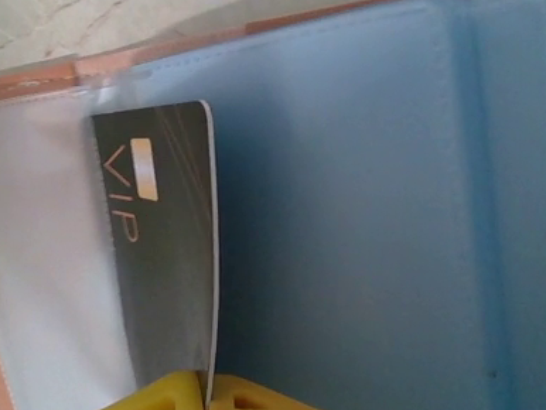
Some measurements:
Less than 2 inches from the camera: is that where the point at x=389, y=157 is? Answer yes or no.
no
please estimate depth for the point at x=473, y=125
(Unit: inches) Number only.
3.1
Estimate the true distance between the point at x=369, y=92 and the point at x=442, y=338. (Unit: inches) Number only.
1.5
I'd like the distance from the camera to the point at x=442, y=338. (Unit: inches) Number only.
3.5
